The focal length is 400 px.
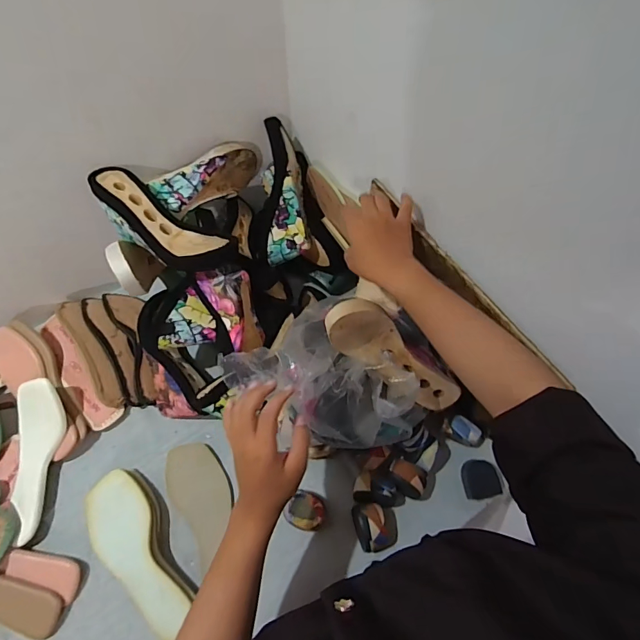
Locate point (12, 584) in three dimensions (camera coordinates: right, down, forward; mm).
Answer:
(-412, 358, 554)

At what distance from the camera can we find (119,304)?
0.743 m

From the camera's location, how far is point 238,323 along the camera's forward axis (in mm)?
623

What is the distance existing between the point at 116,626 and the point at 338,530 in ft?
1.035

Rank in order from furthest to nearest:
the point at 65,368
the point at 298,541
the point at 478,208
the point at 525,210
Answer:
1. the point at 65,368
2. the point at 298,541
3. the point at 478,208
4. the point at 525,210

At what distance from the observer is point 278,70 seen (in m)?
0.647

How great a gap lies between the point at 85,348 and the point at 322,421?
0.427 m

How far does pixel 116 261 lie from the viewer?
55.1 cm

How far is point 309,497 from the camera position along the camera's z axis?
58.5 centimetres

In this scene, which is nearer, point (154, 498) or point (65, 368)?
point (154, 498)

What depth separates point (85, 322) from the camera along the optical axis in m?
0.704

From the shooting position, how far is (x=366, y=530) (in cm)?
54.8

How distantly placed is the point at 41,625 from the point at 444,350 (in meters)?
0.634

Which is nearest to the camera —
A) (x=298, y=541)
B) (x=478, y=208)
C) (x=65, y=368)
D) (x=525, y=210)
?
(x=525, y=210)

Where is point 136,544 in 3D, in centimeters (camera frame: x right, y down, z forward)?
(-24.8, 30.7, 55.2)

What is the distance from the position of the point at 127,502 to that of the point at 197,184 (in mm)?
483

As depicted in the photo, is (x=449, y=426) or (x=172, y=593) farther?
(x=449, y=426)

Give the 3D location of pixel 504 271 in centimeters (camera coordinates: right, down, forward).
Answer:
(23.4, -6.0, 49.7)

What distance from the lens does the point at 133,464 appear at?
0.649 meters

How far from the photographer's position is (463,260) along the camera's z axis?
1.811 feet

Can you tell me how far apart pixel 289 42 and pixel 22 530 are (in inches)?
31.41

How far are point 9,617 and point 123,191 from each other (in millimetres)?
594

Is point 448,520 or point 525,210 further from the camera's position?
point 448,520
